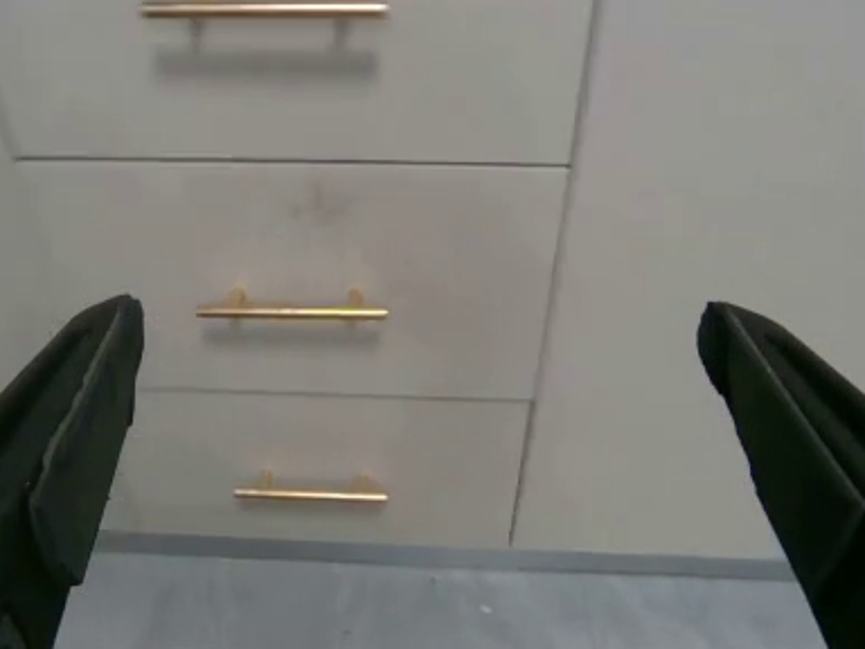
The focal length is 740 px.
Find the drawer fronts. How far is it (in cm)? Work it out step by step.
Location: (298, 251)
Edge pixels: (63, 271), (545, 284)
Span in the image = √((545 - 63)² + (284 - 271)²) = 482 px
Real span ≈ 34.8 cm
Depth = focal length · real span / span in the image = 740 · 34.8 / 482 = 53.4 cm
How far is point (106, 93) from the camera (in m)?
0.455
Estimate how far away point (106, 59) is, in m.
0.442
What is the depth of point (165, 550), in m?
0.813
